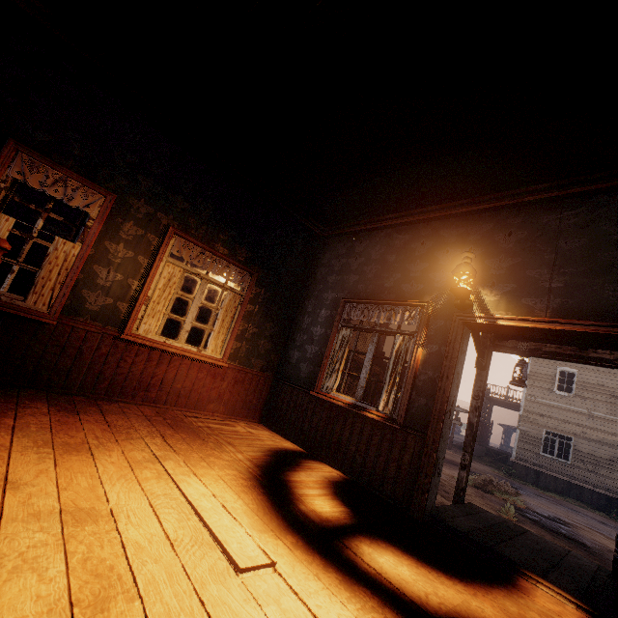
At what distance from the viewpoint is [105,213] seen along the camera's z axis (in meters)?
3.81

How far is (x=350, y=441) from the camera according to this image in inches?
164

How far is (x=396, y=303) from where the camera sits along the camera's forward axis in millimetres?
4395

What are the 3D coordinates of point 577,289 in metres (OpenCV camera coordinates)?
(2.66, -0.20, 3.06)

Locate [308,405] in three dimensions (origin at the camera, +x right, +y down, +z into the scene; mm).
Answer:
(-8, 1529, 4918)

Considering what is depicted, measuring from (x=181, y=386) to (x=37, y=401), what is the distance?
1688 millimetres

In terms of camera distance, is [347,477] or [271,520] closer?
[271,520]

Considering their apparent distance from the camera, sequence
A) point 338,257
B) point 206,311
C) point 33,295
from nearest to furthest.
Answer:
point 33,295 → point 338,257 → point 206,311

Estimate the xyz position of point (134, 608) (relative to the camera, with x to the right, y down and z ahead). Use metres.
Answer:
(-0.70, 1.21, 1.25)

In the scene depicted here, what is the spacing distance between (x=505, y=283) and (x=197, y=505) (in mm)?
3727

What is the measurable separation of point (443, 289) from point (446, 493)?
8072 millimetres

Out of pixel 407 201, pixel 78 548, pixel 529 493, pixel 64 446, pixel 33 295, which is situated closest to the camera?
pixel 78 548

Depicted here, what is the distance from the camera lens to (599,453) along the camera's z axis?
683 inches

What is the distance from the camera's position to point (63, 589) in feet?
4.05

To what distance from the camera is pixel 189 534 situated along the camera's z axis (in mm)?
1826

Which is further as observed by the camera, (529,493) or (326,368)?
(529,493)

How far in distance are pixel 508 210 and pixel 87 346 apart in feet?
17.9

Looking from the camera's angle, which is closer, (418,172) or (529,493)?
(418,172)

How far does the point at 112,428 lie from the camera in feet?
10.2

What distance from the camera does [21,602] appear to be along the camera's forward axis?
1.13 m

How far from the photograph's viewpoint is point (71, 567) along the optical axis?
4.42 feet

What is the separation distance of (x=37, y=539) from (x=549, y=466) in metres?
24.4

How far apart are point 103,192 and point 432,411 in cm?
472
